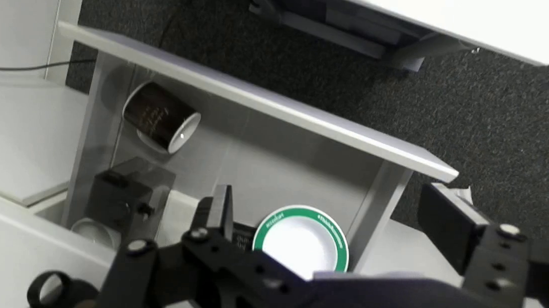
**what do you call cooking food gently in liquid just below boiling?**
Simmering

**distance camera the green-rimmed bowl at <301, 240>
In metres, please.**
around 0.641 m

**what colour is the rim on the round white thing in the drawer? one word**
Green

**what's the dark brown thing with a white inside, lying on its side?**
A mug

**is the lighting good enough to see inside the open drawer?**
Yes, the inside of the drawer is lit well enough to see.

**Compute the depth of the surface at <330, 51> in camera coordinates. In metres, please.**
around 1.248 m

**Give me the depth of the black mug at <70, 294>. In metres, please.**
around 0.463 m

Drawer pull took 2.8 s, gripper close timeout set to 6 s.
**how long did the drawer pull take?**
2.8 s

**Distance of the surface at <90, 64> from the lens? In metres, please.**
around 1.344 m

